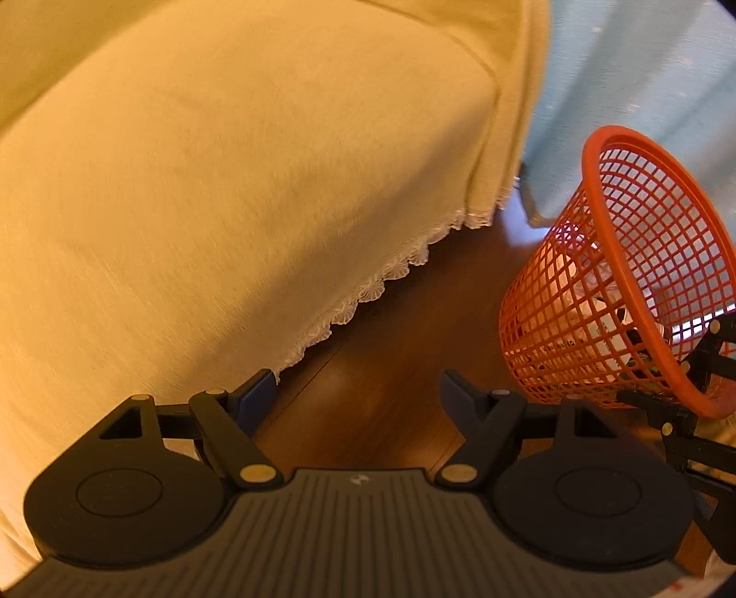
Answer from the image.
> Does the yellow cover at column 229, row 207 or the surface at column 260, row 399 sit farther from the camera?
A: the yellow cover at column 229, row 207
B: the surface at column 260, row 399
A: the yellow cover at column 229, row 207
> Depth check: which is nearer the camera, the surface at column 322, row 278 or the surface at column 245, row 278?
A: the surface at column 245, row 278
B: the surface at column 322, row 278
A: the surface at column 245, row 278
> How far does the surface at column 222, row 334 lie from the point of view of this shot?
A: 120 mm
B: 441 mm
C: 230 mm
D: 847 mm
C: 230 mm
> Which of the two, the surface at column 307, row 208 or the surface at column 198, row 209, is further from the camera?
A: the surface at column 198, row 209
B: the surface at column 307, row 208
B: the surface at column 307, row 208
> Depth to the surface at column 263, row 285, please.
A: 477 mm
B: 248 mm
B: 248 mm
